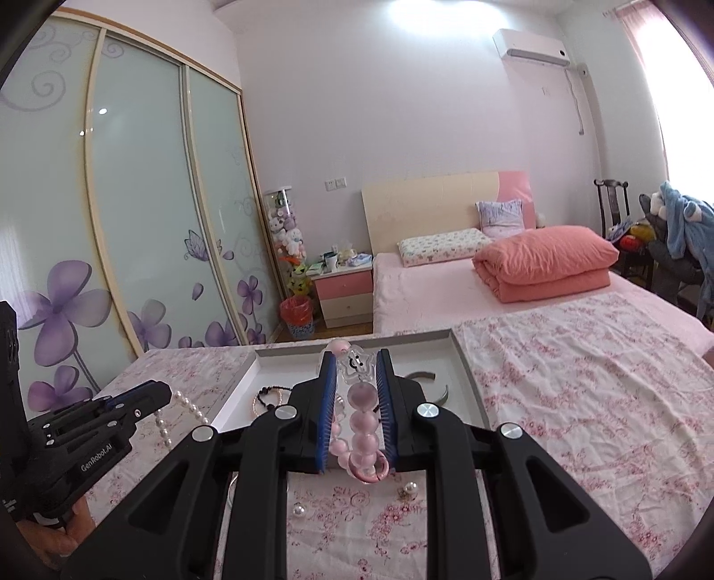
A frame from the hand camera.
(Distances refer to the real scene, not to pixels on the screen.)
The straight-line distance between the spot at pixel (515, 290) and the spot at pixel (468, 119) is 5.5 ft.
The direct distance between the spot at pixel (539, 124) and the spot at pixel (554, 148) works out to 0.9 ft.
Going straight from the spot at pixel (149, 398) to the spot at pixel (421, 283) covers 4.8 ft.
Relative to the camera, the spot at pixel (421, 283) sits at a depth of 5.0 ft.
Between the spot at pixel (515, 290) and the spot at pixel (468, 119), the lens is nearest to the spot at pixel (515, 290).
